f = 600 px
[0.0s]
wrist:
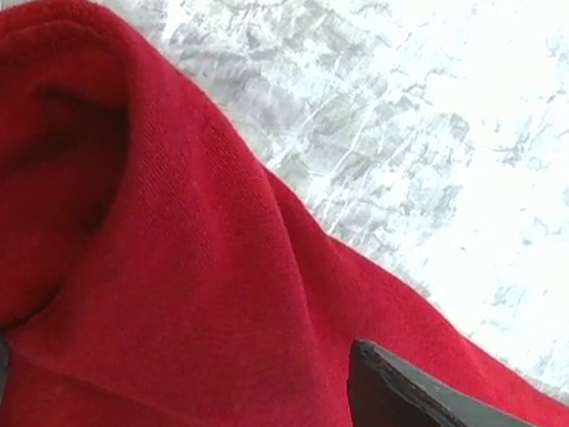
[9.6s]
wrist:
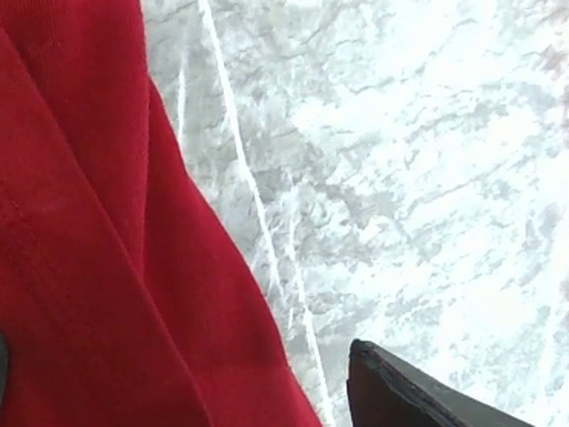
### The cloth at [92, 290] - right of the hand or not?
No

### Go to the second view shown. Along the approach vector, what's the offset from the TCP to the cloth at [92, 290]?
Approximately 0.012 metres.

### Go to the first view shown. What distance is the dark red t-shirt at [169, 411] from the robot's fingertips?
I estimate 0.023 metres.

